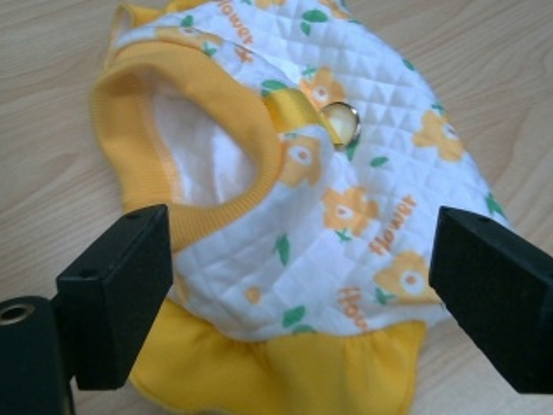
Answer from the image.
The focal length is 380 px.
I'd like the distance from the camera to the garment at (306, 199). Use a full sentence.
The garment at (306, 199) has a depth from the camera of 15.1 cm.
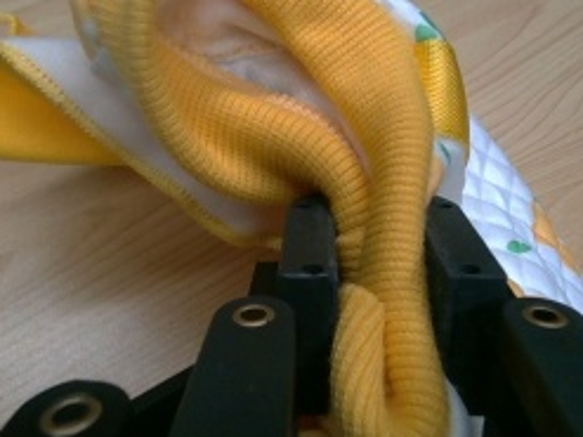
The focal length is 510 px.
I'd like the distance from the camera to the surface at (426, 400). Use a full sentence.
The surface at (426, 400) has a depth from the camera of 7.5 cm.
